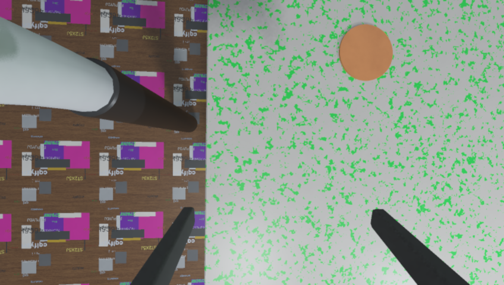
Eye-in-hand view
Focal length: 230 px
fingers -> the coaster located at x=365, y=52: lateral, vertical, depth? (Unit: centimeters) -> right 17.7; up 12.7; forward 30.9
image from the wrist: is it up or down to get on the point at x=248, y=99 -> up
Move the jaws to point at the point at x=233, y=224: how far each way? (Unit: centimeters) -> left 5.2; down 15.6
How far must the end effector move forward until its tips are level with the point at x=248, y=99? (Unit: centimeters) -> 27.2
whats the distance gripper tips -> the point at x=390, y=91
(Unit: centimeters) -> 38.3
